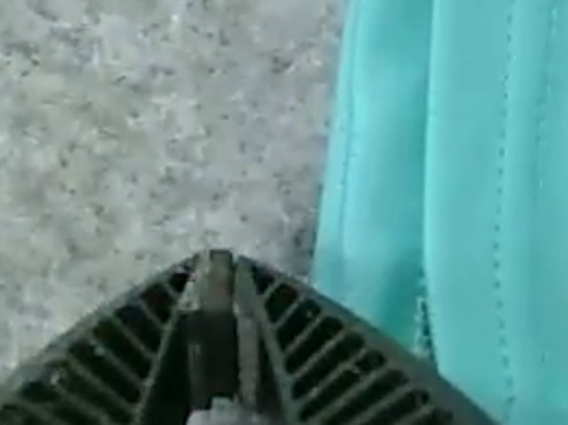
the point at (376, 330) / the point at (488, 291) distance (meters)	0.022
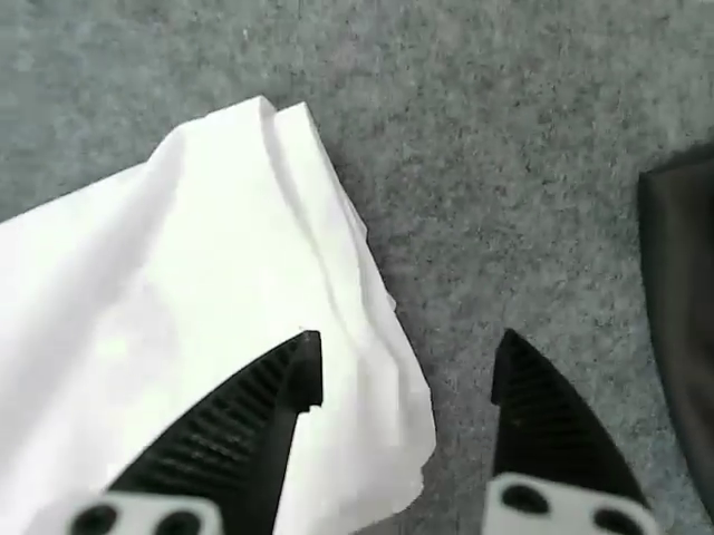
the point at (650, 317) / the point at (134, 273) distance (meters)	0.200
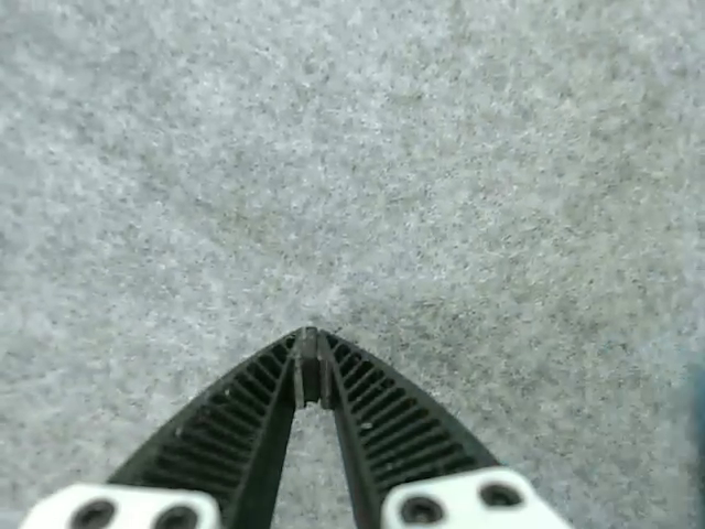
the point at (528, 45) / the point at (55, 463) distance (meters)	0.176
